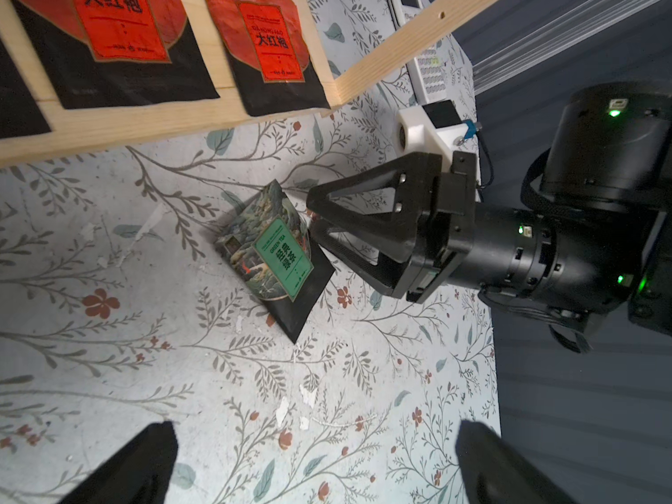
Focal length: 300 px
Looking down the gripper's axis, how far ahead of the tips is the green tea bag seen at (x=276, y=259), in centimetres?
13
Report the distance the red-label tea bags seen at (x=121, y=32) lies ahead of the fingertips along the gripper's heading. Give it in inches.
4
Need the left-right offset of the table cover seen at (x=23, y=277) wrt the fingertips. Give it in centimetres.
left: 13
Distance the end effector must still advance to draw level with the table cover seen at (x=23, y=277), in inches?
2
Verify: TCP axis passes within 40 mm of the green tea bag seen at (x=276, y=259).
yes
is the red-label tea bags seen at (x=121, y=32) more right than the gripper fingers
no
